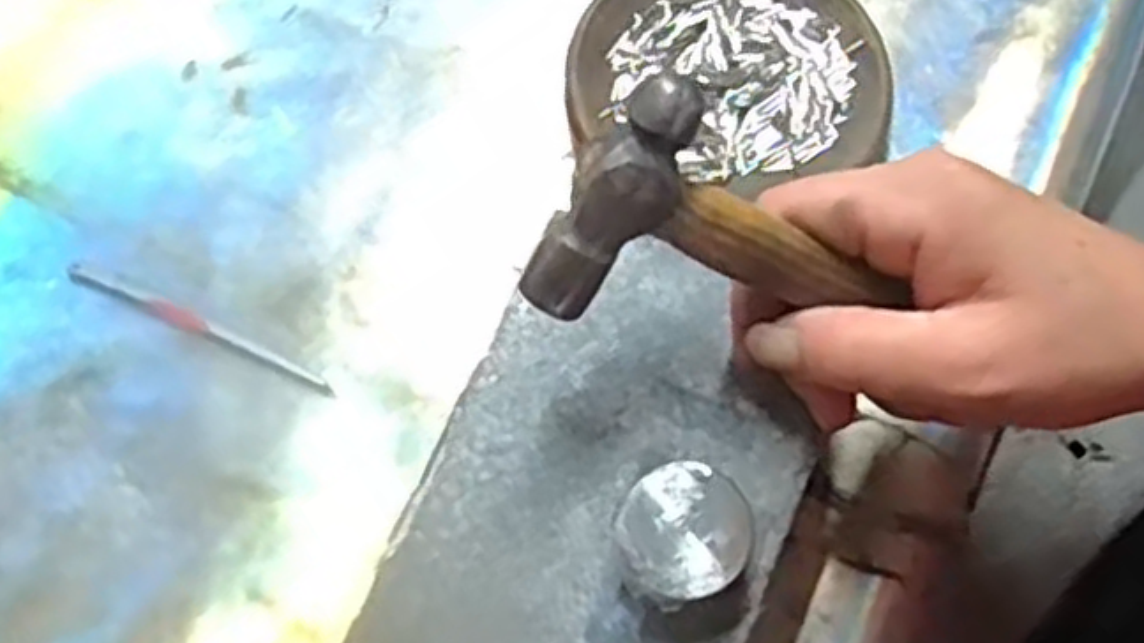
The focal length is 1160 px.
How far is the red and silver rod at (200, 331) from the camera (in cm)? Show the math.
Endpoints: (69, 267), (332, 386)
Physical span ≈ 9.8 cm
Apparent span = √((332 - 69)² + (386 - 267)²) = 289 px
Distance from the camera = focal length · physical span / apparent span = 1160 · 9.8 / 289 = 39.3 cm
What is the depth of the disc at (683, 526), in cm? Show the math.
Endpoints: (681, 459), (681, 607)
Physical span ≈ 3.9 cm
Apparent span = 607 - 459 = 148 px
Distance from the camera = focal length · physical span / apparent span = 1160 · 3.9 / 148 = 30.6 cm
